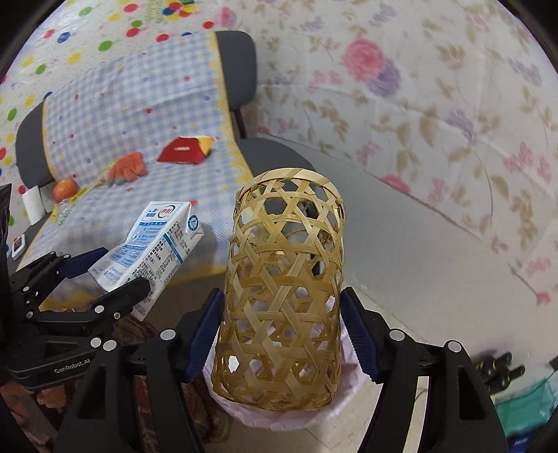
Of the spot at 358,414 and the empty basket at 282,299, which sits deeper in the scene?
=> The spot at 358,414
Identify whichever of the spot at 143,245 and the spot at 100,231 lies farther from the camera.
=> The spot at 100,231
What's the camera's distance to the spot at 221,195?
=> About 29.6 cm
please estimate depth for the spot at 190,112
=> About 45.5 cm
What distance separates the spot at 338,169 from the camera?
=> About 54.3 cm
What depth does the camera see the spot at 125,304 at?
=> About 11.0 cm
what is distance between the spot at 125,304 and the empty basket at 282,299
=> About 10.5 cm
